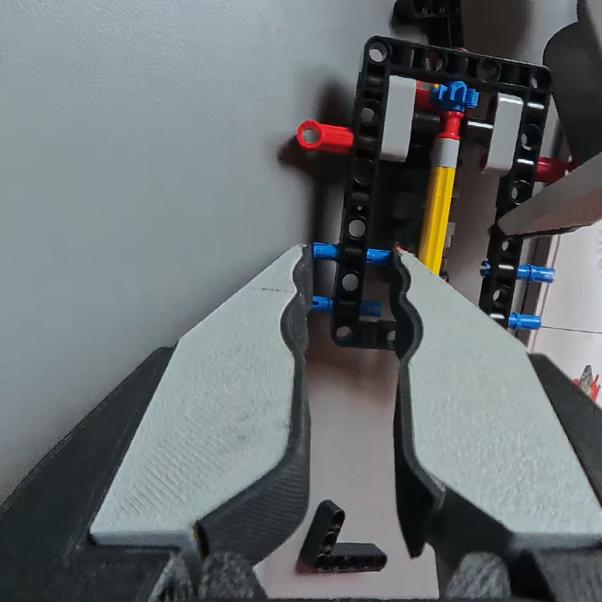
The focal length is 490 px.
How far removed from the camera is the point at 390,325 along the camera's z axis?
0.15 metres

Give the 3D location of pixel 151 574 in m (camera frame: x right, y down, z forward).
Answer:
(-0.017, 0.033, 0.061)

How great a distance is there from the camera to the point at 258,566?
16.8 cm

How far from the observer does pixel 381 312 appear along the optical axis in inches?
6.33

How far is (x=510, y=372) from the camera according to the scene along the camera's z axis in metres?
0.09

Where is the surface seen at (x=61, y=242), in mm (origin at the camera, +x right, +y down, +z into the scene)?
(-54, -13, 121)

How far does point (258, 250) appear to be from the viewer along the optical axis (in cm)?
14.7

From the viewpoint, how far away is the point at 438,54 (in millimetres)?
135

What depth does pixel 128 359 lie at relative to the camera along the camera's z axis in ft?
0.44

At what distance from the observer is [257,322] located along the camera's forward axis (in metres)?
0.10

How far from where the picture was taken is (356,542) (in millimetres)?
192
